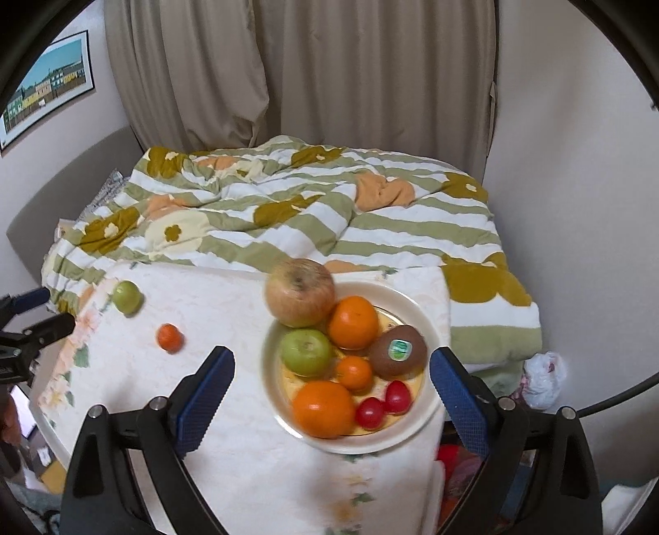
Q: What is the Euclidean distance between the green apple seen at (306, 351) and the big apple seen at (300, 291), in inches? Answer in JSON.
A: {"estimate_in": 2.3}
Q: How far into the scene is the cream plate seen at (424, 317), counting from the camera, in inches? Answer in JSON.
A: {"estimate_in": 10.7}
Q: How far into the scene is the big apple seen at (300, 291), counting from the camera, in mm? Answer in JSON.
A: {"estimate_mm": 231}
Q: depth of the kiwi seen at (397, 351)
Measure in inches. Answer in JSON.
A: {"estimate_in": 9.1}
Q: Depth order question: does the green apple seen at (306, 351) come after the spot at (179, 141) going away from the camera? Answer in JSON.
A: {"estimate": false}
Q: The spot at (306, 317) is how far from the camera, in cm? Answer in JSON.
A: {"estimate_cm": 23.8}
